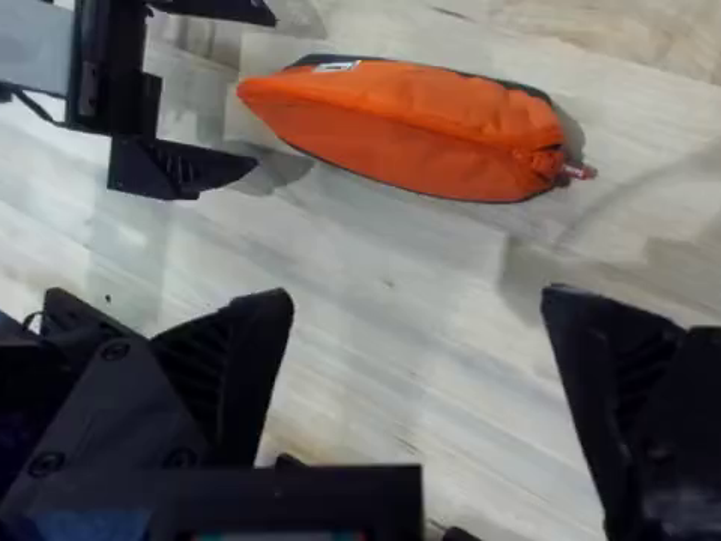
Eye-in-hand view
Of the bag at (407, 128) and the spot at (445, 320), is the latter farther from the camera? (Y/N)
Y
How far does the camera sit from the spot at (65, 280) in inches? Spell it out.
Twenty-five inches
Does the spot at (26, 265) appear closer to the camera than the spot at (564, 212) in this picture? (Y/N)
N
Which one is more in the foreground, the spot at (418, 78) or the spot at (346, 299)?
The spot at (418, 78)
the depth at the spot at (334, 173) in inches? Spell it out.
Eighteen inches
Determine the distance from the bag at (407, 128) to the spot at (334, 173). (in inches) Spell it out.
Five inches
